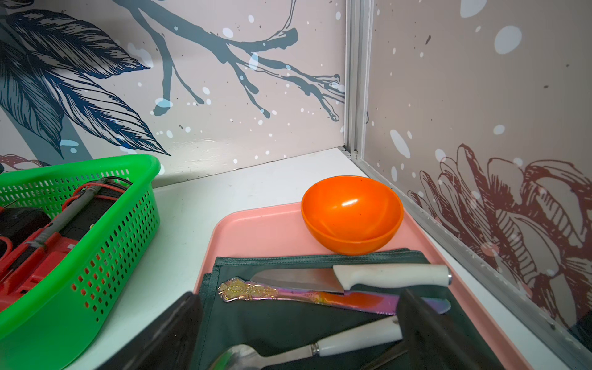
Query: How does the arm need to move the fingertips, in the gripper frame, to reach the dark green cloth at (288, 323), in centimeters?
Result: left 0.9, down 10.6 and forward 5.5
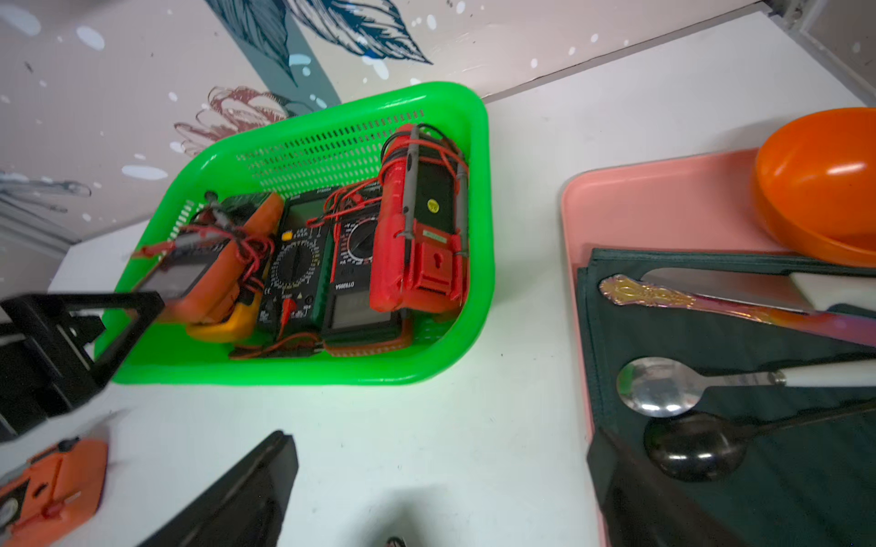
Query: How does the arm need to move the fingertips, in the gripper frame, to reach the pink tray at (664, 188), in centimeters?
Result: right 21.0, up 2.3 and forward 23.1
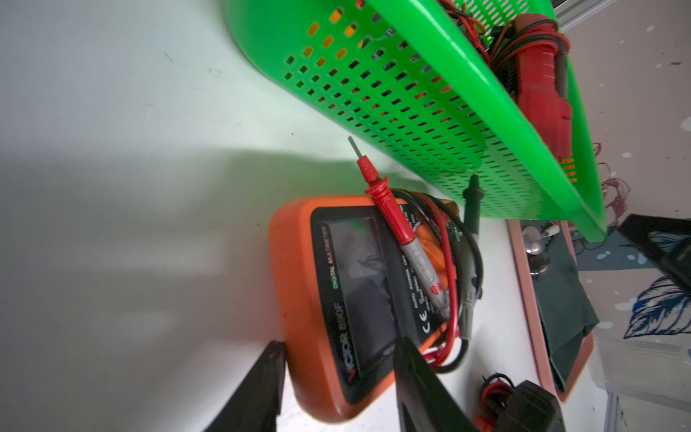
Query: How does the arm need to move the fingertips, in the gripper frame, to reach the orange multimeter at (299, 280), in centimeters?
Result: left 1.5, up 2.8 and forward 0.5
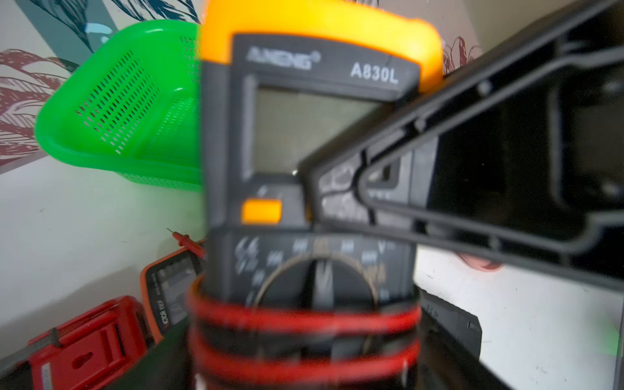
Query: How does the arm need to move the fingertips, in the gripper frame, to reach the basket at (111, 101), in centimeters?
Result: left 26.7, up 5.5 and forward 25.4
